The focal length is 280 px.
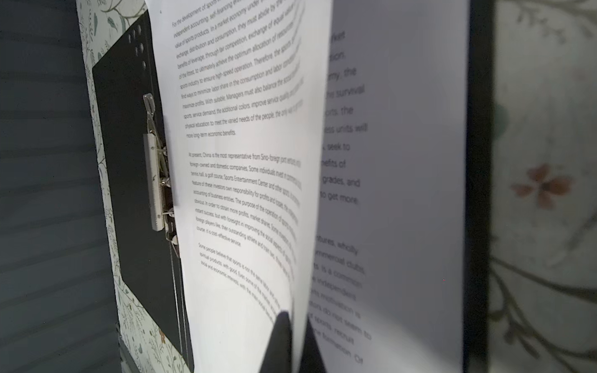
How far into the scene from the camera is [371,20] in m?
0.09

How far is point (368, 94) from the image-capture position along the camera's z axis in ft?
0.32

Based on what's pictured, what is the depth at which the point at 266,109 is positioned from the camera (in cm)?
13.9

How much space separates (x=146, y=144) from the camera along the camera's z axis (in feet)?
0.67

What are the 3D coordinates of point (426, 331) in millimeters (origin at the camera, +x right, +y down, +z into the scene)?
(43, 46, 99)

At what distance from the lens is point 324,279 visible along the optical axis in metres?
0.13

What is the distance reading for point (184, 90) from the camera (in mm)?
193

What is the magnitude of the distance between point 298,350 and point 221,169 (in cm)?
12.4

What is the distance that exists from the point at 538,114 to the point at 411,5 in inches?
1.78

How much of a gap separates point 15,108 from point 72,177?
127 mm

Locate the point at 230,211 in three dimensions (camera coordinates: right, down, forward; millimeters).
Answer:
(-44, 15, 179)

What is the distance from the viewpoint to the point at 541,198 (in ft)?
0.24

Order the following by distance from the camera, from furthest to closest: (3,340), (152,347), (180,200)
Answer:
(3,340) → (152,347) → (180,200)

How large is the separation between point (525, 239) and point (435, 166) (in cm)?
2.8

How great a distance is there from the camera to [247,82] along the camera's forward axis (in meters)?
0.14

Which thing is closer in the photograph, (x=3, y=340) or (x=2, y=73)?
(x=2, y=73)

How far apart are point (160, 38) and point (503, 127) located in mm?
225

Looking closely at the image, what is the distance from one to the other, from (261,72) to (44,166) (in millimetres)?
526

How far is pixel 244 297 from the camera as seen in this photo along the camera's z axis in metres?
0.18

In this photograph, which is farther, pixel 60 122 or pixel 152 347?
pixel 60 122

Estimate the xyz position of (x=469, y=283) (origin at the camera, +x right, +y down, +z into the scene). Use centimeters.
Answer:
(5.2, 2.7, 8.8)

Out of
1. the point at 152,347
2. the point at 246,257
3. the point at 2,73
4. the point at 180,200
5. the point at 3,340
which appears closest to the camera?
the point at 246,257

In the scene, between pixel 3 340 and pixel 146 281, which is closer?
pixel 146 281
